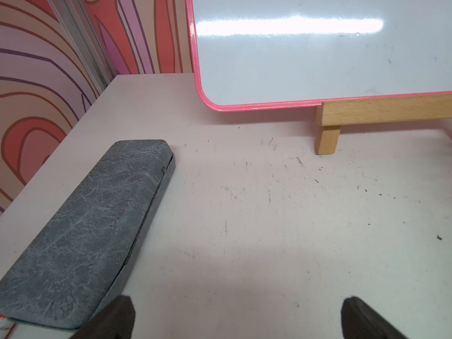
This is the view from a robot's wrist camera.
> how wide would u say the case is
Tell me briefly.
I'd put it at 79 mm.
